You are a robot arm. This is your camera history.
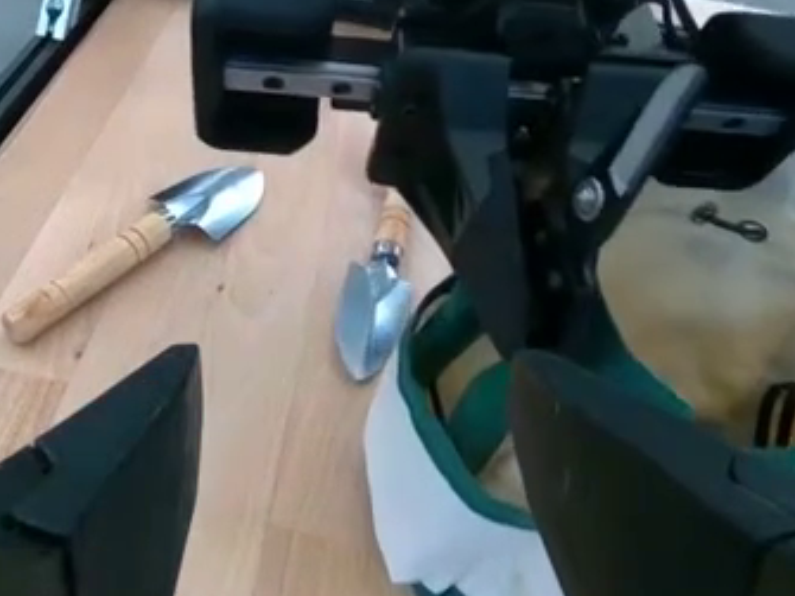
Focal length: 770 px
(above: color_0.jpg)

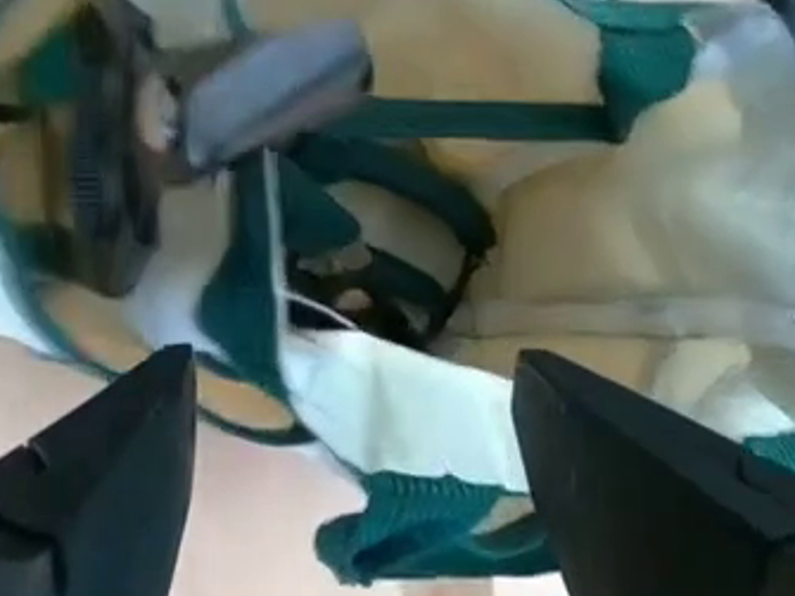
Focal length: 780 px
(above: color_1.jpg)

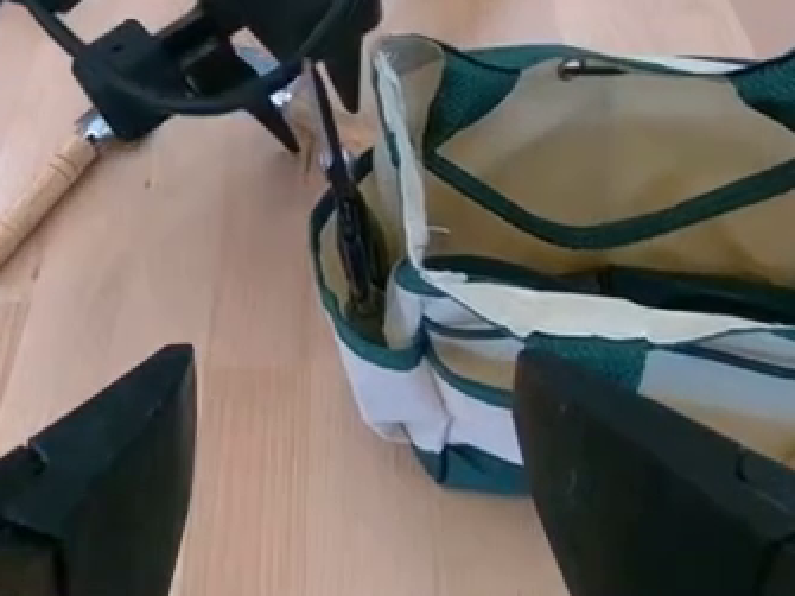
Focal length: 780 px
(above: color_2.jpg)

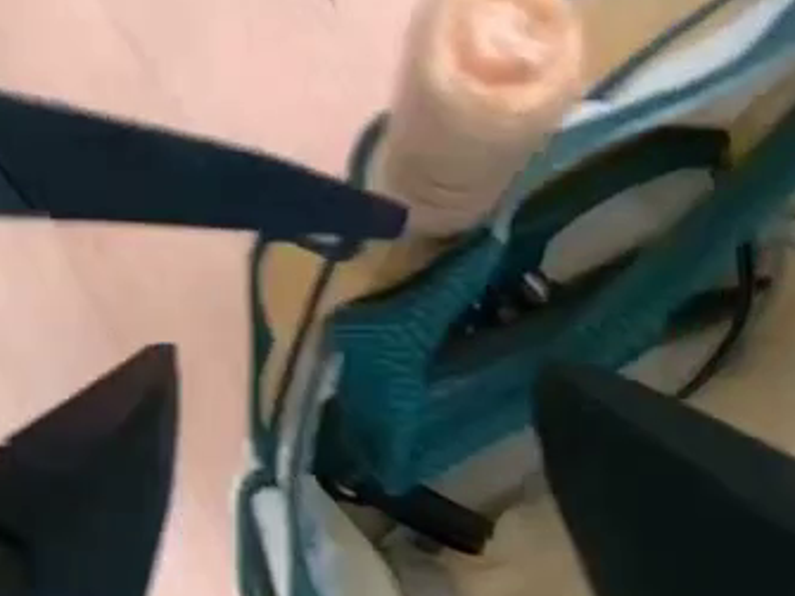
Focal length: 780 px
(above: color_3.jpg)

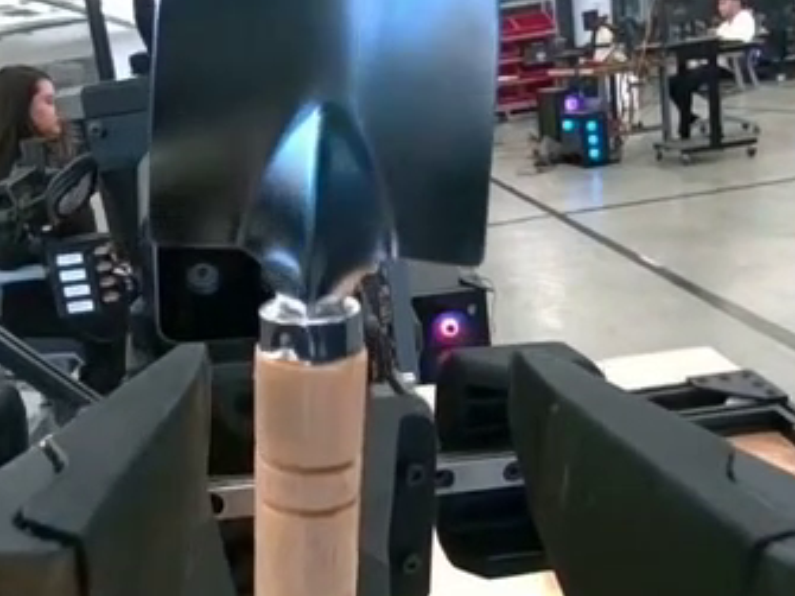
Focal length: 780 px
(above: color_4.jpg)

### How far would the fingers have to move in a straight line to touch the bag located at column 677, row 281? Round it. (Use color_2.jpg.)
The gap between the jaw tips and the bag located at column 677, row 281 is about 0.24 m.

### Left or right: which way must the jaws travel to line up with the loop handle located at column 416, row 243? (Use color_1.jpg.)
Relative to the gripper, the loop handle located at column 416, row 243 is on the right.

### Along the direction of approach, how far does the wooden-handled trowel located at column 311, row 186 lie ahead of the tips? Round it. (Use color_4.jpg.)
The gripper's remaining advance to be level with the wooden-handled trowel located at column 311, row 186 is 0.01 m.

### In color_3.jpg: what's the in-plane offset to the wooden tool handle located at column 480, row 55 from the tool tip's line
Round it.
Centering the claw on the wooden tool handle located at column 480, row 55 means moving it 0.01 m right and 0.05 m up.

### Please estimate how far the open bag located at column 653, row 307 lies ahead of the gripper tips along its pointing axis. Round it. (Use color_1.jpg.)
The remaining forward travel before the fingers are even with the open bag located at column 653, row 307 is 0.10 m.

